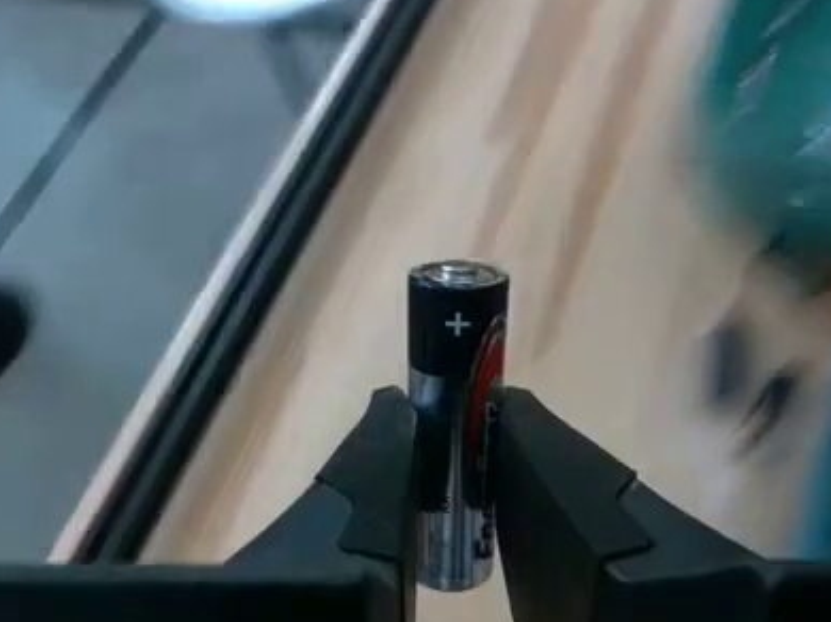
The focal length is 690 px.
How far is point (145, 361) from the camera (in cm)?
144.5
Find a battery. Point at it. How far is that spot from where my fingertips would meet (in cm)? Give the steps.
Where the fingertips would meet: pixel (463, 426), depth ≈ 11.0 cm
Battery: pixel (459, 288), depth ≈ 9.3 cm
Ahead = object depth - fingertip depth = 9.3 - 11.0 = -1.7 cm
Right of the fingertips ≈ -0.2 cm
Down from the fingertips ≈ -2.1 cm
Straight-line distance = sqrt(ahead^2 + right^2 + down^2) = sqrt((-1.7)^2 + (-0.2)^2 + (-2.1)^2) = 2.7 cm
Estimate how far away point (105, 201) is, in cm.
168.9
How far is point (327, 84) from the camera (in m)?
0.413
